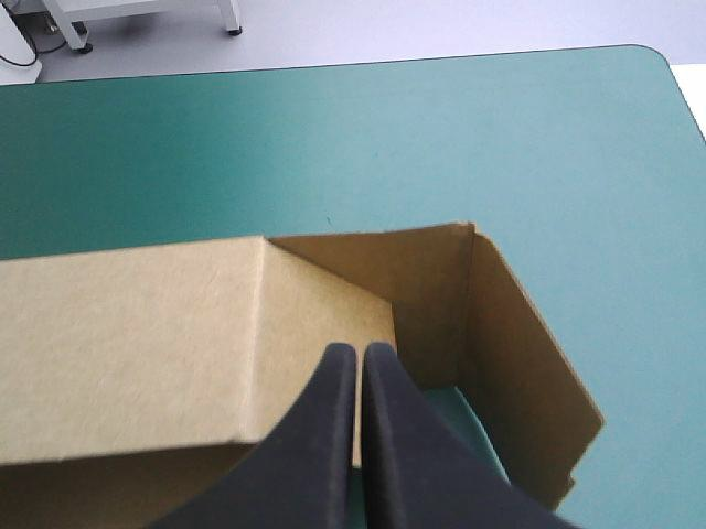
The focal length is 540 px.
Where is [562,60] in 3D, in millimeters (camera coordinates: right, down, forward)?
(224, -191, 585)

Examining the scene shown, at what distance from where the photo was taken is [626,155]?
50.6 centimetres

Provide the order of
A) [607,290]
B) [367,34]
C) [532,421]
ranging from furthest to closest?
[367,34]
[607,290]
[532,421]

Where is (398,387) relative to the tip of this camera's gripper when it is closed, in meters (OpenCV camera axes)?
(0.007, -0.006, -0.025)

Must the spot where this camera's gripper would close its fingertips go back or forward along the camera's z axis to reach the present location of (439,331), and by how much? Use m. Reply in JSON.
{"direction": "forward", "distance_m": 0.249}

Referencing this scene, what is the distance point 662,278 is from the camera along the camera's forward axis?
434 mm

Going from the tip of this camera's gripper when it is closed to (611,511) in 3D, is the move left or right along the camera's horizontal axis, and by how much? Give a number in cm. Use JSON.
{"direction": "right", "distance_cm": 16.3}

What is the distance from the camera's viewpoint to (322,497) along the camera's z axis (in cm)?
6.5

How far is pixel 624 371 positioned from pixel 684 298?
0.082 metres

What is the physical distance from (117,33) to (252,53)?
536 millimetres

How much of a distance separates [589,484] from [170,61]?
1906mm

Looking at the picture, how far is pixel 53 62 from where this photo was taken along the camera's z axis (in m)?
1.945

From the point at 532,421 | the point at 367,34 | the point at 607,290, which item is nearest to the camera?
the point at 532,421

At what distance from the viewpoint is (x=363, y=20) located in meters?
1.958

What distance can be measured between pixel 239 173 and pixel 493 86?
0.277 metres

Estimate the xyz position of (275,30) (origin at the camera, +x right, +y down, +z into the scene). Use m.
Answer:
(-0.275, -0.749, 1.966)

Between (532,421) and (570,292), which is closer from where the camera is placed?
(532,421)

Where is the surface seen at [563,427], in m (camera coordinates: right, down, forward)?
(0.109, 0.098, 0.285)

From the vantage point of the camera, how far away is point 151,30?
79.27 inches

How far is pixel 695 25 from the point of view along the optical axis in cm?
181.9

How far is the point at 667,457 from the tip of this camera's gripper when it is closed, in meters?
0.335

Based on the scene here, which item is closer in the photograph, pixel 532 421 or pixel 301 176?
pixel 532 421

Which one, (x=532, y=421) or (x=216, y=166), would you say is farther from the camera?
(x=216, y=166)

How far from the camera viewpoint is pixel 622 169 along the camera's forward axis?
49.8 cm

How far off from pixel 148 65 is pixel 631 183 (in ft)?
5.884

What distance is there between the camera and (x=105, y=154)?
55.7 cm

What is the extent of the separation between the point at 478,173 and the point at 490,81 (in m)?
0.129
